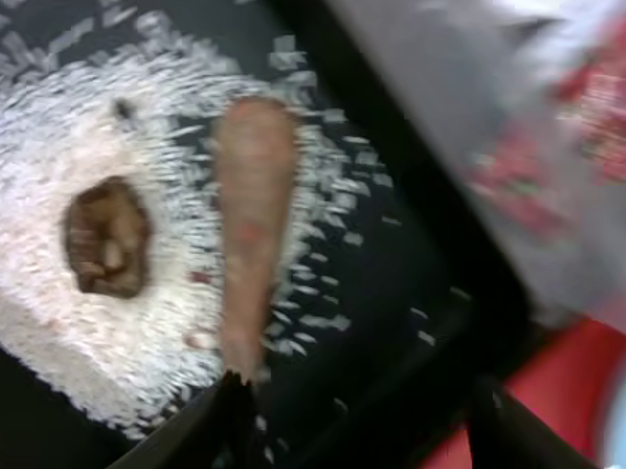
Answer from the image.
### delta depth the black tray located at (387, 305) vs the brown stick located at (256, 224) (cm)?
4.1

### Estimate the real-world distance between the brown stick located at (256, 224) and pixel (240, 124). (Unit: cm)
3.7

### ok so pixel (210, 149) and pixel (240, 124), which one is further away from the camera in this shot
pixel (210, 149)

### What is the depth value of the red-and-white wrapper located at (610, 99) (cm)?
19.0

